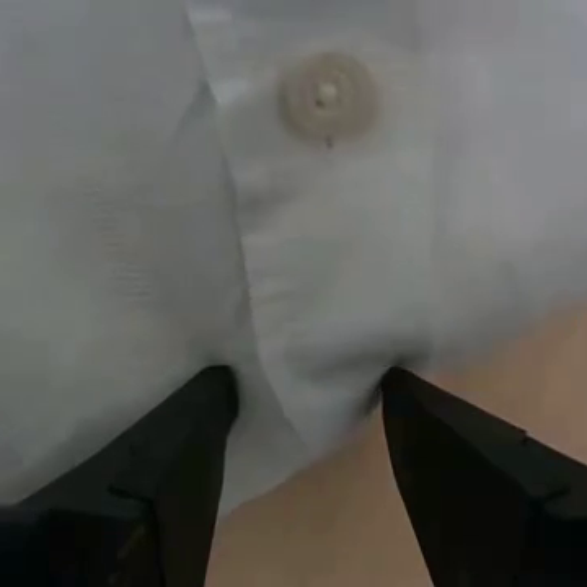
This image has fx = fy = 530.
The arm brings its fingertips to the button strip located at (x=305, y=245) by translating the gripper 0.1 cm left, 2.8 cm up and 0.9 cm forward.
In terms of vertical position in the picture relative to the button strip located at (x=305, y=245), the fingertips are further down.
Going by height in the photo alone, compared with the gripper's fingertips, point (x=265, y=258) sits higher.
